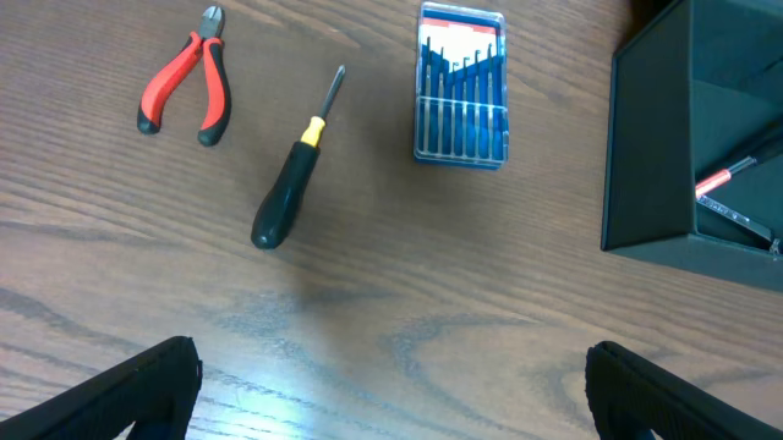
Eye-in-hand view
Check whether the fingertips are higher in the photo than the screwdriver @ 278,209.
no
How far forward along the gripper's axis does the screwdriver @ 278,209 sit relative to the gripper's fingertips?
0.166 m
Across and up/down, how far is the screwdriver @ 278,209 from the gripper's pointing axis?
0.076 m left / 0.036 m down
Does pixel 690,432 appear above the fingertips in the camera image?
no
